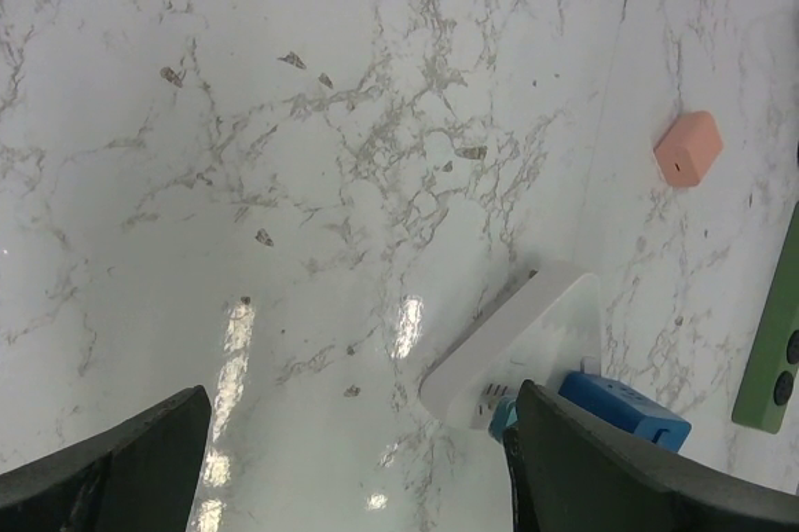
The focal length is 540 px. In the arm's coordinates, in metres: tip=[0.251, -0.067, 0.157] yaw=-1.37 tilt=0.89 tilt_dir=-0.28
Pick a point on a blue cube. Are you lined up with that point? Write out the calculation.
Blue cube: pixel (614, 402)
Going straight down, the gripper lands at: (221, 338)
Offset right in the image ≈ 0.219 m
Offset up in the image ≈ -0.046 m
Image right, in the arm's axes = (cos(yaw), sin(yaw)) = (cos(-1.37), sin(-1.37)) = (0.199, -0.980)
Image up, in the arm's axes = (-sin(yaw), cos(yaw)) = (0.980, 0.199)
Move = offset right · image right + offset up · image up = 0.219 · (0.199, -0.980) + (-0.046) · (0.980, 0.199) = (-0.001, -0.224) m
Goal = tip + move = (0.251, -0.067) + (-0.001, -0.224) = (0.250, -0.291) m
Length of the move = √((-0.001)² + (-0.224)²) = 0.224 m
Lined up (within 0.02 m)? 0.224 ≥ 0.02, so no
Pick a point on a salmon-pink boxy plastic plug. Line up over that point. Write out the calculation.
Salmon-pink boxy plastic plug: pixel (691, 147)
Going straight down, the gripper lands at: (221, 338)
Offset right in the image ≈ 0.358 m
Offset up in the image ≈ 0.127 m
Image right, in the arm's axes = (cos(yaw), sin(yaw)) = (cos(-1.37), sin(-1.37)) = (0.199, -0.980)
Image up, in the arm's axes = (-sin(yaw), cos(yaw)) = (0.980, 0.199)
Move = offset right · image right + offset up · image up = 0.358 · (0.199, -0.980) + 0.127 · (0.980, 0.199) = (0.196, -0.326) m
Goal = tip + move = (0.251, -0.067) + (0.196, -0.326) = (0.447, -0.393) m
Length of the move = √(0.196² + (-0.326)²) = 0.380 m
Lined up to begin with (within 0.02 m)? 0.380 ≥ 0.02, so no
